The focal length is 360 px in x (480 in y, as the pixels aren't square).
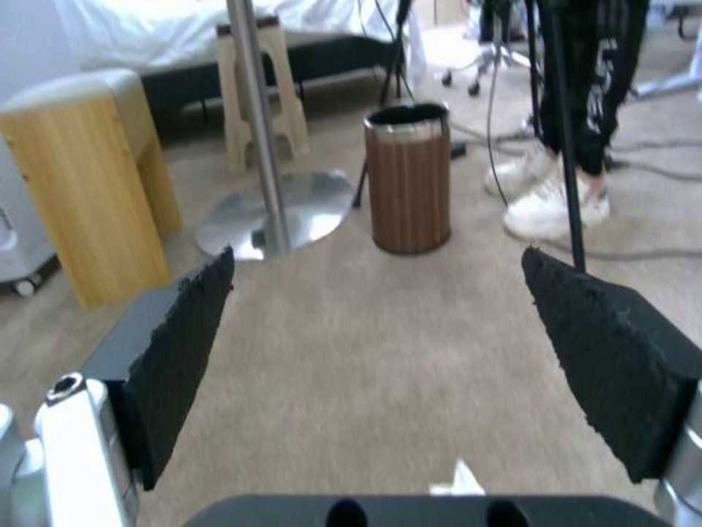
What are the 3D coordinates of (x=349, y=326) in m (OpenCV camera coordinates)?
(-0.002, 0.107, 0.787)

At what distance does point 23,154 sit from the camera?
0.833 m

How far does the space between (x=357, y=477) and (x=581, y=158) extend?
80.3 centimetres

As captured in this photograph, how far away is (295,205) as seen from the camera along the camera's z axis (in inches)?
50.95

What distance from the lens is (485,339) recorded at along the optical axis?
705 mm

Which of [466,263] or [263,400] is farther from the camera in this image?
[466,263]

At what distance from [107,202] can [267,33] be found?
101.1 cm

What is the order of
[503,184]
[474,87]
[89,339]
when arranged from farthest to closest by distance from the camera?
1. [474,87]
2. [503,184]
3. [89,339]

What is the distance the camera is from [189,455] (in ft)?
2.006

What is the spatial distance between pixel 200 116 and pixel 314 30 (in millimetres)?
1320

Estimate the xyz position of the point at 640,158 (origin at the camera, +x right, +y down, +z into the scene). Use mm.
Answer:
(994, -265, 1196)

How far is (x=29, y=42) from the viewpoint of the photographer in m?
1.154

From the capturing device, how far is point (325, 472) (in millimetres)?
556

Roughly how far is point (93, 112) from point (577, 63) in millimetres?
1144

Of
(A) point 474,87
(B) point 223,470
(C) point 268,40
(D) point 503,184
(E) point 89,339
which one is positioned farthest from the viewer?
(A) point 474,87

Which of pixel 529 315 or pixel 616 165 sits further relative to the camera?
pixel 616 165

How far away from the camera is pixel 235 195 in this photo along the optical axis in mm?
1439

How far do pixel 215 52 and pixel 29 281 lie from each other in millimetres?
1375

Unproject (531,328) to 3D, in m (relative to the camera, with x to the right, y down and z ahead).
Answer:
(0.365, 0.099, 0.706)

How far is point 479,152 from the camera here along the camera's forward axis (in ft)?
4.778

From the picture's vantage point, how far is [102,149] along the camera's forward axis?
2.882ft

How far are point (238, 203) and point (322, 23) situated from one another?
3.746ft

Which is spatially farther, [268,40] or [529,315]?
[268,40]
